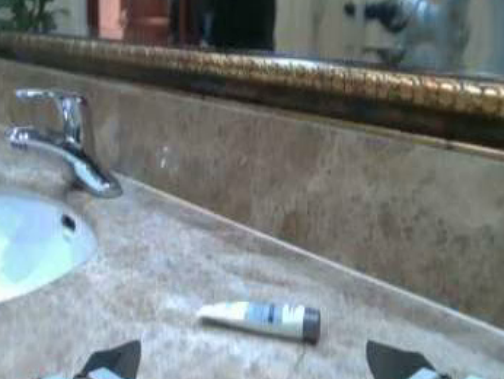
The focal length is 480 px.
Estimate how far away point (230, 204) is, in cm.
68.0
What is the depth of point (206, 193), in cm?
71.1
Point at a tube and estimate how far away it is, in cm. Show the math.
Location: (260, 319)
Edges: (200, 309), (320, 326)
Size in pixels = √((320 − 200)² + (326 − 309)²) = 121 px
Actual size ≈ 11.6 cm
Distance = focal length × actual size ÷ size in pixels = 480 × 11.6 ÷ 121 = 46.0 cm
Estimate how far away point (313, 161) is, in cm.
57.7
